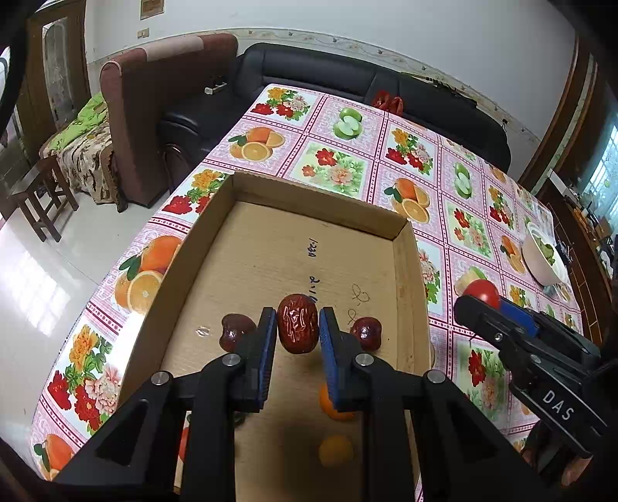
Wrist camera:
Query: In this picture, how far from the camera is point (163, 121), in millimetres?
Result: 946
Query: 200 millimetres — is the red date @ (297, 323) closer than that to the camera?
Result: Yep.
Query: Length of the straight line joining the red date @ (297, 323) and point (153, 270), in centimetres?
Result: 15.9
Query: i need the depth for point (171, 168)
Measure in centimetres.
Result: 114.7
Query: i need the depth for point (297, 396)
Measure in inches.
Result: 6.1
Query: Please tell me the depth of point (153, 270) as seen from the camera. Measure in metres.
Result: 0.194
